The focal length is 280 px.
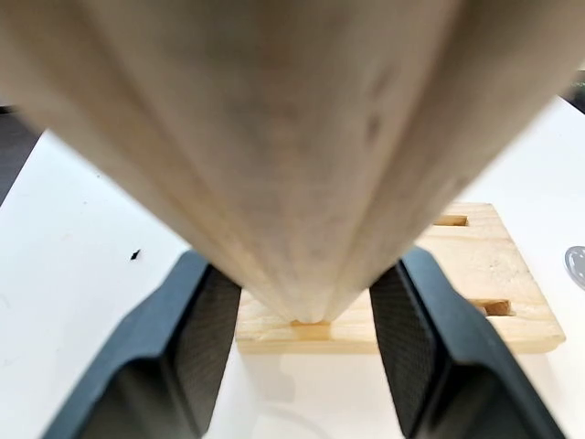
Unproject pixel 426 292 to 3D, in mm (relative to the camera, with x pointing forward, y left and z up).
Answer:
(63, -29, -14)

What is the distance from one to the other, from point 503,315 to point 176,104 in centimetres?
18.8

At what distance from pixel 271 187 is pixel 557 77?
0.04 m

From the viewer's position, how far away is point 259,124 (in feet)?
0.14

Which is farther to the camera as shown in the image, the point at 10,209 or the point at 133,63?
the point at 10,209

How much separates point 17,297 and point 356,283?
0.27 meters

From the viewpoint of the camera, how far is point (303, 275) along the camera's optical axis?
70 millimetres

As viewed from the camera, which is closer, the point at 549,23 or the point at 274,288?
the point at 549,23

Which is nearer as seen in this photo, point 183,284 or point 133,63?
point 133,63

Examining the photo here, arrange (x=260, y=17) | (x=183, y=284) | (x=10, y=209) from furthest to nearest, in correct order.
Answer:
(x=10, y=209), (x=183, y=284), (x=260, y=17)

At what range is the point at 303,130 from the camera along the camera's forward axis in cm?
4.2

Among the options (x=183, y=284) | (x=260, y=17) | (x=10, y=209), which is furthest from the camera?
(x=10, y=209)

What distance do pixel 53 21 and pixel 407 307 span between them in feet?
0.26

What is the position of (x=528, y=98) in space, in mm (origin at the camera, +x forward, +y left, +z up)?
(40, -33, 19)

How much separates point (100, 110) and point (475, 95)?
0.05 metres

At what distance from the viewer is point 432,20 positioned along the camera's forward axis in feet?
0.11

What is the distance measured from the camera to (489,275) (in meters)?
0.17

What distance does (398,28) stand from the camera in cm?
3.5

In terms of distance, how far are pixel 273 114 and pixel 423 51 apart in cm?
2.1

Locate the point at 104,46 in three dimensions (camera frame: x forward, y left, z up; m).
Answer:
(0.037, 0.026, 0.025)

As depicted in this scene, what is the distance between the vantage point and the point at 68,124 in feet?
0.13

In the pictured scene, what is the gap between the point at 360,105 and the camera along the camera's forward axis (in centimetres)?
4.0

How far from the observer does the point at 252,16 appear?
1.33 inches
